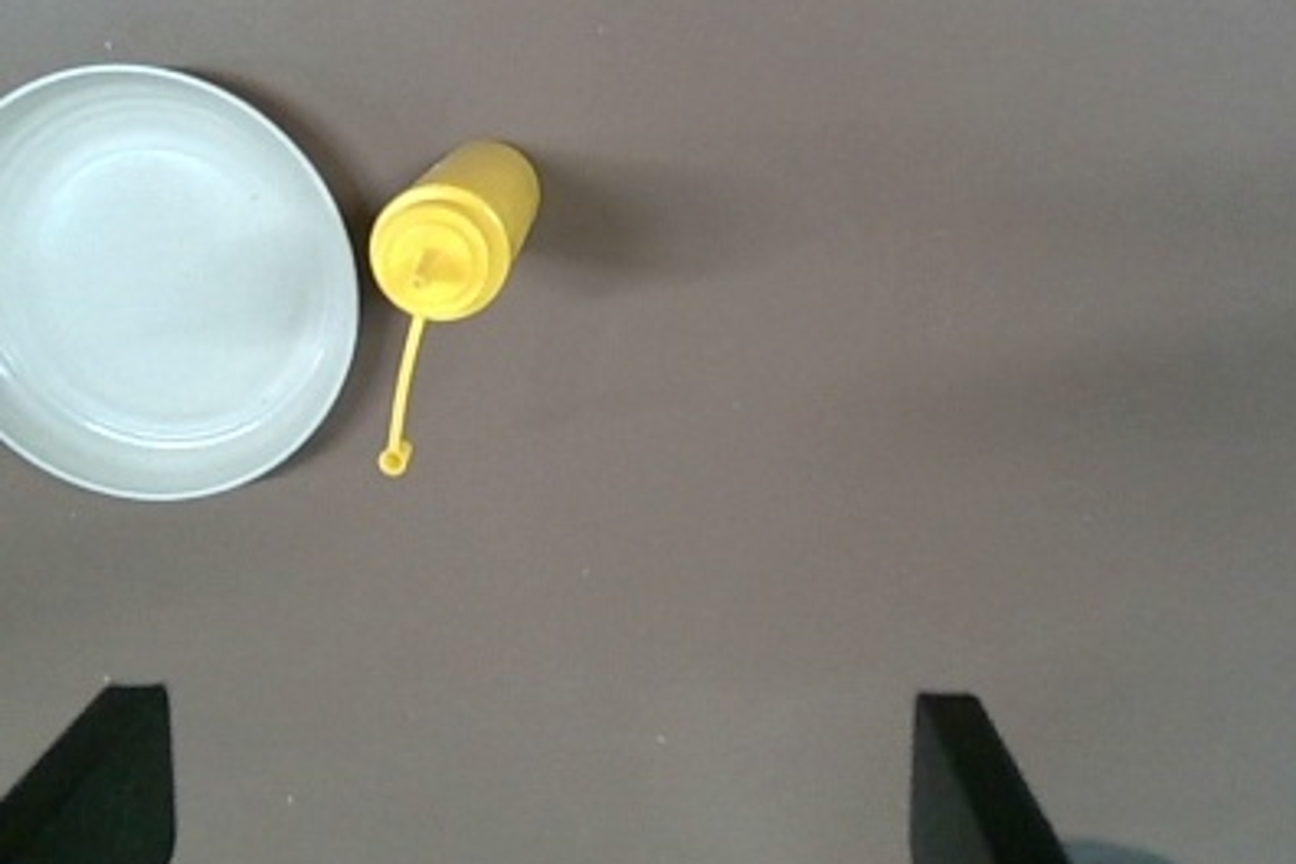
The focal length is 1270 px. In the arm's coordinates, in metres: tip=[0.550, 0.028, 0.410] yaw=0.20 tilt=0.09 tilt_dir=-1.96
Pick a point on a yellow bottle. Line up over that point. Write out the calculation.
Yellow bottle: at (450, 237)
Spot straight below the gripper: (646, 223)
Gap right in the picture ≈ -0.060 m
Gap up in the picture ≈ 0.019 m
Picture right, in the arm's axes = (cos(yaw), sin(yaw)) = (cos(0.20), sin(0.20)) = (0.980, 0.199)
Picture up, in the arm's axes = (-sin(yaw), cos(yaw)) = (-0.199, 0.980)
Move = gap right · picture right + gap up · picture up = -0.060 · (0.980, 0.199) + 0.019 · (-0.199, 0.980) = (-0.063, 0.007) m
New position = tip + move = (0.550, 0.028) + (-0.063, 0.007) = (0.487, 0.035) m
Distance to move = √((-0.063)² + 0.007²) = 0.063 m
Already lined up (within 0.02 m)? 0.063 ≥ 0.02, so no
